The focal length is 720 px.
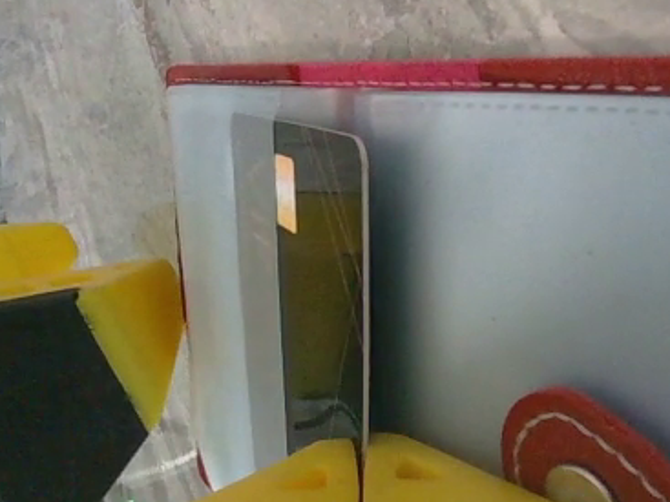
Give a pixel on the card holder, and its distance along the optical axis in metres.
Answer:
(643, 261), 0.066 metres

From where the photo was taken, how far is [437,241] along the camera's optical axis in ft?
0.296

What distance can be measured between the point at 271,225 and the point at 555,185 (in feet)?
0.199

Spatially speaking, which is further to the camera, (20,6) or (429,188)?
(20,6)

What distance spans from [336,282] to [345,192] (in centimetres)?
1.4

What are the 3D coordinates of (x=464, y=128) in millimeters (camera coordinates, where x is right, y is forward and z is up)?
(15, 83, 15)

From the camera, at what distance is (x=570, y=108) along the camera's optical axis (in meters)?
0.071

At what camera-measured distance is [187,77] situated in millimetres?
166

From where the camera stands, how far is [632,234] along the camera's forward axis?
6.6 centimetres

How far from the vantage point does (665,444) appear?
67 millimetres

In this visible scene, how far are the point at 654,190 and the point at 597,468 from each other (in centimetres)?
2.8

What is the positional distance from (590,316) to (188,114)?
4.43 inches

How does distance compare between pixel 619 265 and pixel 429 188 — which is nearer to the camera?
pixel 619 265

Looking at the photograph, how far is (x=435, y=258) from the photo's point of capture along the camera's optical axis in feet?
0.299

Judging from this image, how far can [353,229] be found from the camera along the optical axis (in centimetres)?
9.8

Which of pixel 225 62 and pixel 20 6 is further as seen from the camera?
pixel 20 6

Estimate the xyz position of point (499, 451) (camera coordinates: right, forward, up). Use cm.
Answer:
(2.0, 8.6, -2.4)

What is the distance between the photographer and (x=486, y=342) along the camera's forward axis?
0.085 m
